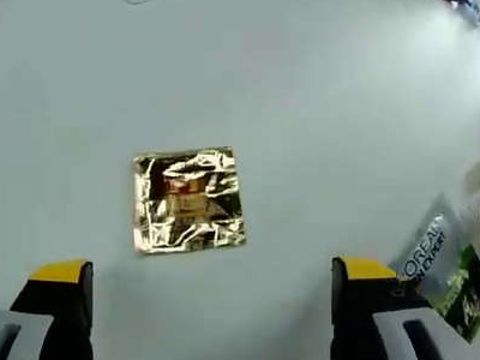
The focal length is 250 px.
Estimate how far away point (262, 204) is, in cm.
14.6
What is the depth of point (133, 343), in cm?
10.5
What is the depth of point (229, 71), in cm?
19.7
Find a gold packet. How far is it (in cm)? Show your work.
Location: (186, 191)
Edge pixels: (136, 205), (239, 196)
Apparent size = √((239 − 136)² + (205 − 196)²) = 103 px
Real size ≈ 6.1 cm
Distance from the camera = focal length × real size / apparent size = 250 × 6.1 / 103 = 14.8 cm
